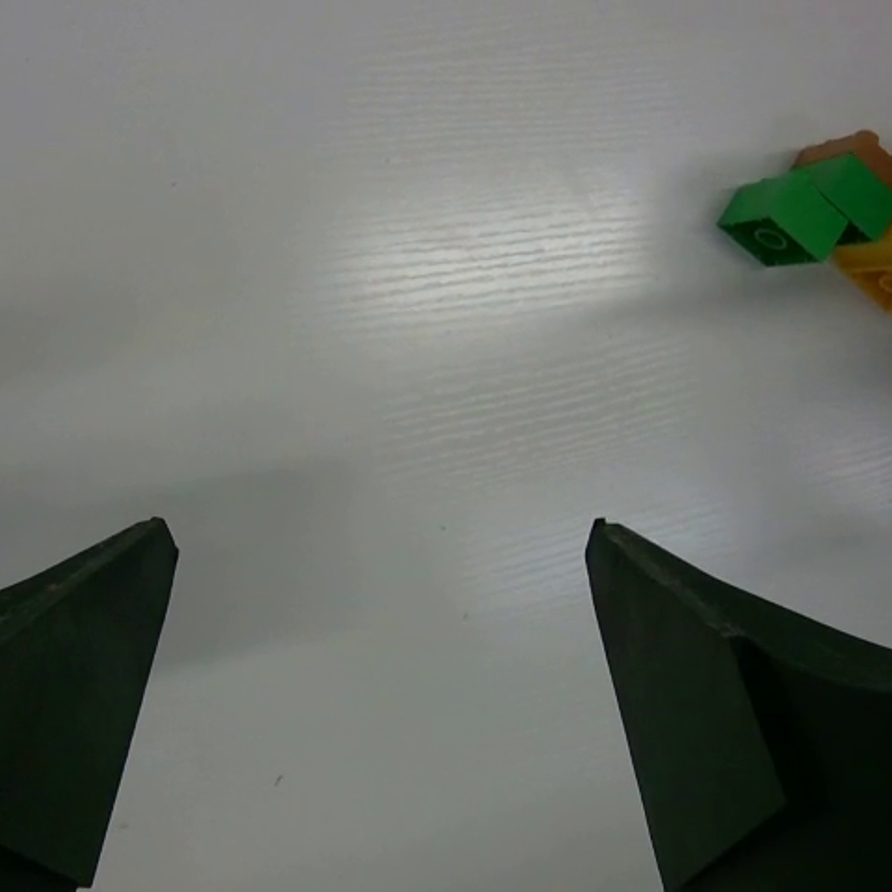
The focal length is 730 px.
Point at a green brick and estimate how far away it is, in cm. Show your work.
Position in the image: (781, 218)
Edges: (744, 185), (828, 256)
Apparent span = sqrt((828 - 744)^2 + (256 - 185)^2) = 110 px
Physical span: about 4.3 cm
Distance from the camera = focal length * physical span / apparent span = 730 * 4.3 / 110 = 28.5 cm
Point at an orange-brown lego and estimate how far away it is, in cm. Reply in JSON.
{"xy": [863, 144], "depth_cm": 28.2}
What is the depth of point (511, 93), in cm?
26.9
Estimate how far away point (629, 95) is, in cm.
27.9
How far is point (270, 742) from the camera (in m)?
0.289
